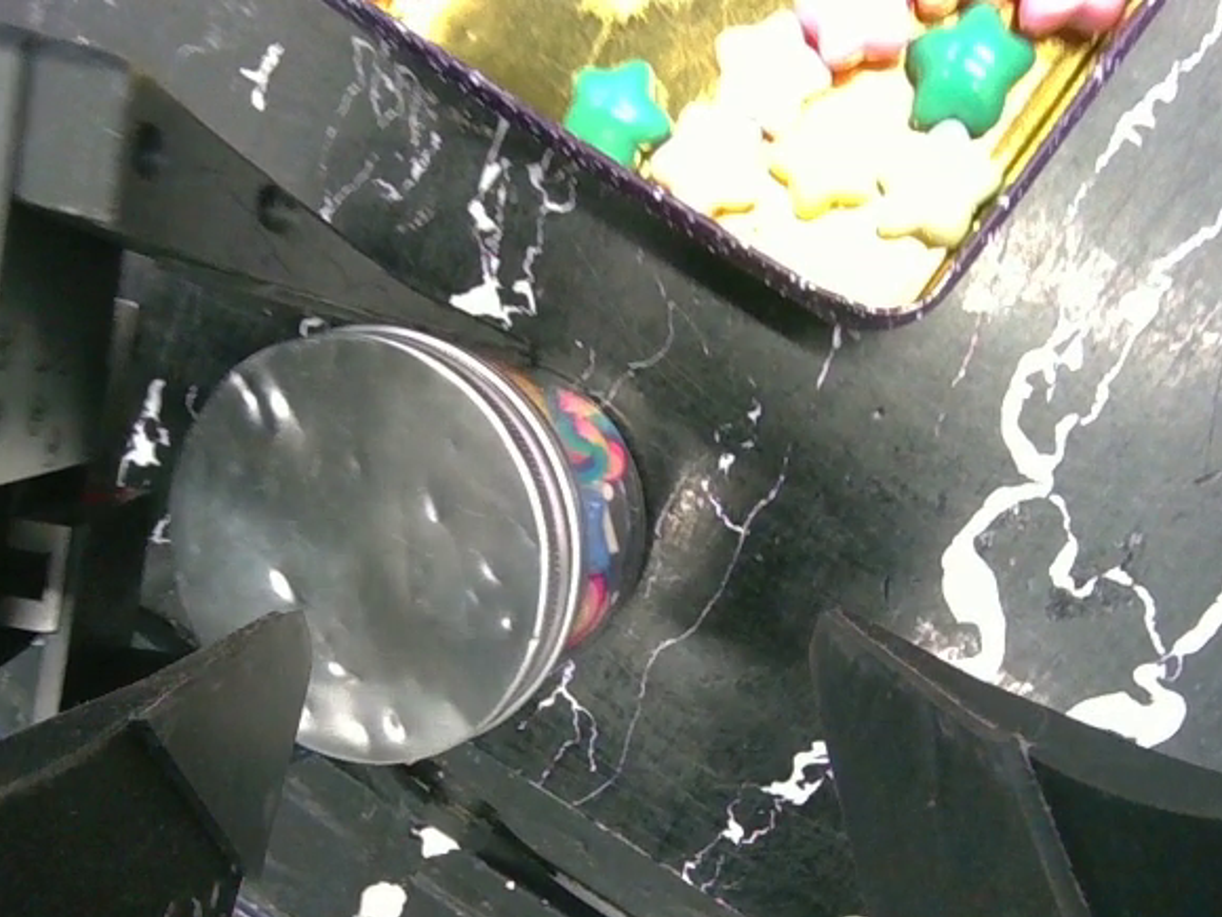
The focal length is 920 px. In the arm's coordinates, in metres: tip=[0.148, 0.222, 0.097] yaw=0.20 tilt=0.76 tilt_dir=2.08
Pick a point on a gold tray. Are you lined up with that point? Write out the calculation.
Gold tray: at (862, 272)
Where the gripper would land if lowered straight down: (601, 591)
Error right in the picture ≈ 0.047 m
Error up in the picture ≈ 0.063 m
Picture right, in the arm's axes = (cos(yaw), sin(yaw)) = (cos(0.20), sin(0.20)) = (0.980, 0.199)
Picture up, in the arm's axes = (-sin(yaw), cos(yaw)) = (-0.199, 0.980)
Move = error right · picture right + error up · picture up = 0.047 · (0.980, 0.199) + 0.063 · (-0.199, 0.980) = (0.034, 0.071) m
Goal = tip + move = (0.148, 0.222) + (0.034, 0.071) = (0.182, 0.293) m
Distance to move = √(0.034² + 0.071²) = 0.079 m
Lined up (within 0.02 m)? 0.079 ≥ 0.02, so no
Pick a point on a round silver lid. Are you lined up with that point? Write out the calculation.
Round silver lid: at (367, 511)
Where the gripper would land if lowered straight down: (601, 591)
Error right in the picture ≈ -0.038 m
Error up in the picture ≈ 0.018 m
Picture right, in the arm's axes = (cos(yaw), sin(yaw)) = (cos(0.20), sin(0.20)) = (0.980, 0.199)
Picture up, in the arm's axes = (-sin(yaw), cos(yaw)) = (-0.199, 0.980)
Move = error right · picture right + error up · picture up = -0.038 · (0.980, 0.199) + 0.018 · (-0.199, 0.980) = (-0.041, 0.010) m
Goal = tip + move = (0.148, 0.222) + (-0.041, 0.010) = (0.107, 0.232) m
Distance to move = √((-0.041)² + 0.010²) = 0.042 m
Lined up (within 0.02 m)? 0.042 ≥ 0.02, so no
